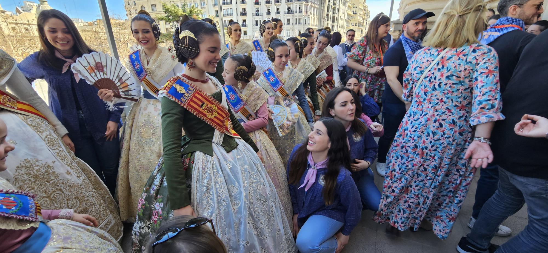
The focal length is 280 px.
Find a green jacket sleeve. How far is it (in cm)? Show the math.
Position in the image: (173, 152)
Edge pixels: (167, 98), (177, 208)
Span in pixels = √((177 − 167)² + (208 − 98)²) = 110 px
Real span ≈ 47.8 cm
Depth = focal length × real span / span in pixels = 280 × 47.8 / 110 = 121.7 cm
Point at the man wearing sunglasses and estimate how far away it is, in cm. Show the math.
Position in the image: (347, 51)
Edge pixels: (343, 79), (350, 29)
Span in pixels = √((350 − 343)² + (79 − 29)²) = 50 px
Real span ≈ 78.4 cm
Depth = focal length × real span / span in pixels = 280 × 78.4 / 50 = 439.0 cm
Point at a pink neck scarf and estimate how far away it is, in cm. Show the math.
Position in the image: (312, 171)
Edge pixels: (304, 190), (325, 158)
Span in pixels = √((325 − 304)² + (190 − 158)²) = 38 px
Real span ≈ 23.1 cm
Depth = focal length × real span / span in pixels = 280 × 23.1 / 38 = 170.2 cm
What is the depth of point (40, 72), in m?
1.695
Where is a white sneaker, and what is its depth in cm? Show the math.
Position in the image: (498, 232)
Edge pixels: (468, 222), (511, 232)
Span in pixels = √((511 − 468)² + (232 − 222)²) = 44 px
Real span ≈ 30.5 cm
Depth = focal length × real span / span in pixels = 280 × 30.5 / 44 = 194.1 cm
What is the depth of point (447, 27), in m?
1.523
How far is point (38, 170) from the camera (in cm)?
145.7
